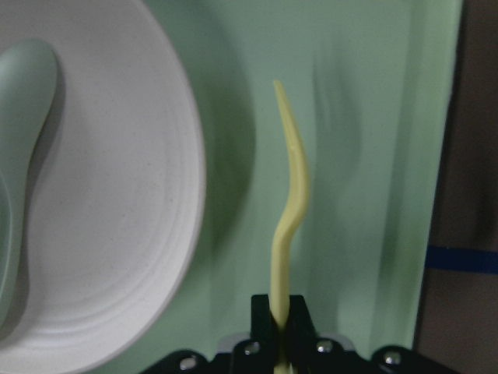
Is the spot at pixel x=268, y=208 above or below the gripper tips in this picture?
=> above
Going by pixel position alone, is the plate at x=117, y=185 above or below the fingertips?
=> above
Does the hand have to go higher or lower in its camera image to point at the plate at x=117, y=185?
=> up
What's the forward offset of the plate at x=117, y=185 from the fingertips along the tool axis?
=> roughly 22 mm
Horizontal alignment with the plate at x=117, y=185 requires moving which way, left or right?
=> left
